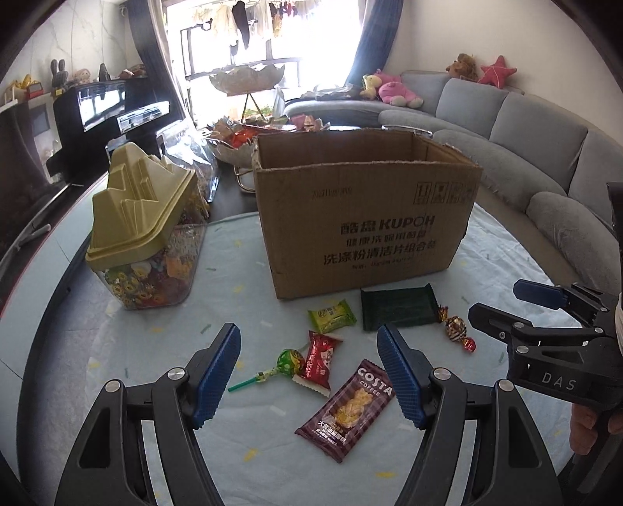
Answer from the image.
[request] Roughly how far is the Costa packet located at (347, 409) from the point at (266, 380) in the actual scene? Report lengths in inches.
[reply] 3.1
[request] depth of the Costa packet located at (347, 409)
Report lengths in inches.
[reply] 6.7
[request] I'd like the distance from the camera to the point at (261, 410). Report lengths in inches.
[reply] 7.1
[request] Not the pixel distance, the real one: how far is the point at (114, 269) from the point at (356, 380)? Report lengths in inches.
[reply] 11.1
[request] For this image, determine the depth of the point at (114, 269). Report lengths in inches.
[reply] 8.3
